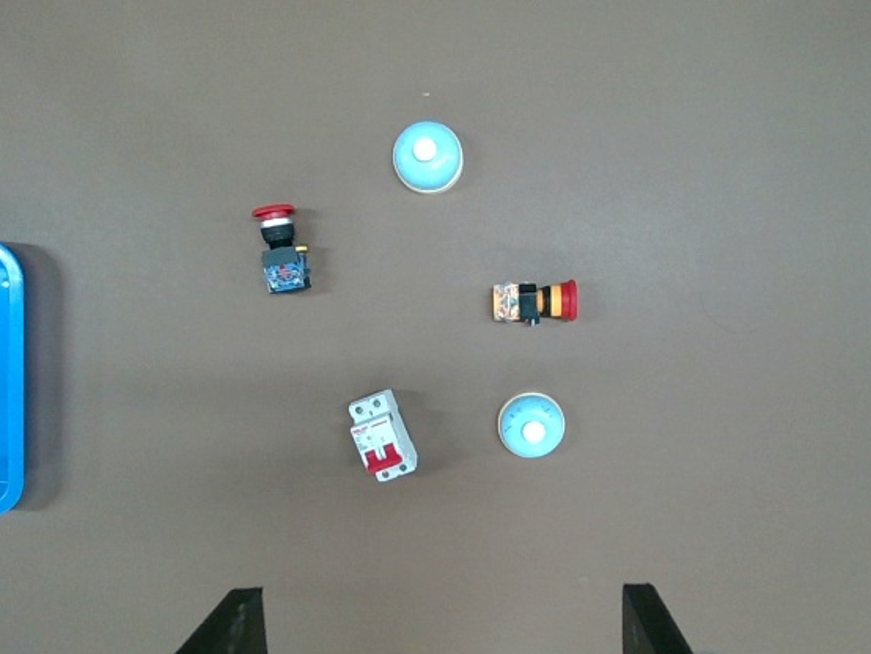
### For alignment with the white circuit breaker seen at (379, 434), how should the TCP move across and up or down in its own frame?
7.6 cm to the left, then 3.5 cm down

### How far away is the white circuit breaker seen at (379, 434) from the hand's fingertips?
37.8 cm

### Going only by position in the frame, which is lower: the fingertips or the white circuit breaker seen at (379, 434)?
the fingertips

